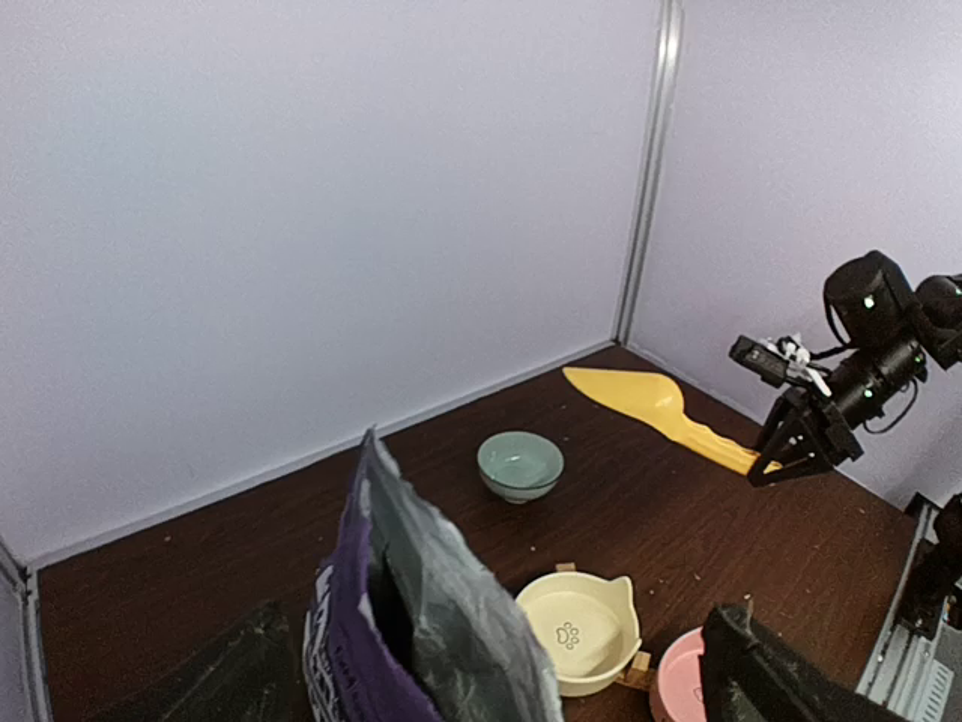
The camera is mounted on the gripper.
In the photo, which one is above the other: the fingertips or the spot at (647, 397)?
The spot at (647, 397) appears above the fingertips in the photo.
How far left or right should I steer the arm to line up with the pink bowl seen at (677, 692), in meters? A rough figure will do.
That's 0.17 meters to the right.
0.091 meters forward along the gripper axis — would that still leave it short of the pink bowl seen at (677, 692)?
Yes.
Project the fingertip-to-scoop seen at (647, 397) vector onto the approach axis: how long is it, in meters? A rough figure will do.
I'd say 0.30 meters.
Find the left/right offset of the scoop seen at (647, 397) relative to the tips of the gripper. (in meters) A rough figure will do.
It comes to 0.12 meters to the right.
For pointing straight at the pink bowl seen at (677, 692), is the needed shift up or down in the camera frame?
The answer is down.
